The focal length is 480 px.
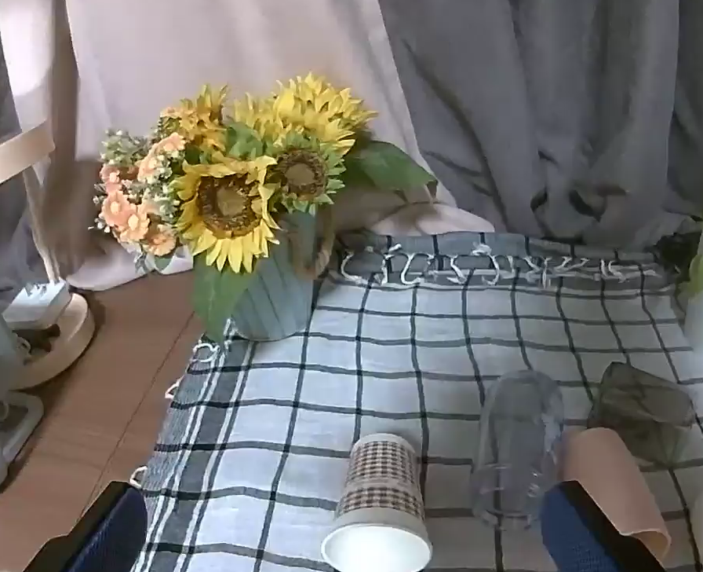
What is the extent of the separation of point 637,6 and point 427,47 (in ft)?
0.810

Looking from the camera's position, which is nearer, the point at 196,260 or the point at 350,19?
the point at 196,260

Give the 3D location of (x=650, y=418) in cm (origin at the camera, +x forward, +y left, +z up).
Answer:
(33.9, -25.4, -10.3)

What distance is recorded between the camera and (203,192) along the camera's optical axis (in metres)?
0.370

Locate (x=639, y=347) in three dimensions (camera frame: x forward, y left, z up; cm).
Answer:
(48.6, -33.5, -6.1)

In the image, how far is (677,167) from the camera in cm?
54.6

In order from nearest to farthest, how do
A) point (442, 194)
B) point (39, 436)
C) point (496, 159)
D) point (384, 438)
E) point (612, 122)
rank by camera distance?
point (384, 438) < point (39, 436) < point (612, 122) < point (496, 159) < point (442, 194)

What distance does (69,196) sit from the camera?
0.648 meters

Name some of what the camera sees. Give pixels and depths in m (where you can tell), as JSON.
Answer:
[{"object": "sunflower vase", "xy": [271, 277], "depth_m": 0.481}, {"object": "clear glass", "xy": [517, 447]}, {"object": "plaid paper cup", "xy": [381, 506], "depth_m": 0.285}]

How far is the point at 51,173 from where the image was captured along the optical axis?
0.605 metres

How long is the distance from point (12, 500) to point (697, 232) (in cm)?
91.1

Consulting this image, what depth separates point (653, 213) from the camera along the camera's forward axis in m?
0.531

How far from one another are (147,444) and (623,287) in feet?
1.989

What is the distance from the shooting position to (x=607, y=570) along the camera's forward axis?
65 mm

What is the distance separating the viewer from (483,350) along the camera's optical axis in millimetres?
503

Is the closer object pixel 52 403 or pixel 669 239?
pixel 52 403

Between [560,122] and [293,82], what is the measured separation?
0.314 m

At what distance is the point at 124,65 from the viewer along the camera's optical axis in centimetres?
48.5
